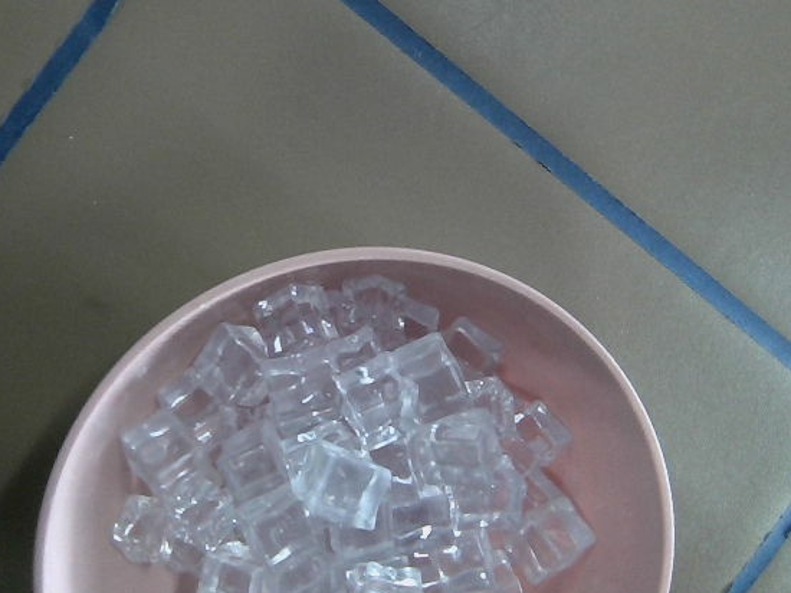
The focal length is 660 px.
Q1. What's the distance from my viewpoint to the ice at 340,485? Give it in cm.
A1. Somewhere near 21.2 centimetres.

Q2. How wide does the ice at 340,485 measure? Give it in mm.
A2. My estimate is 28 millimetres.

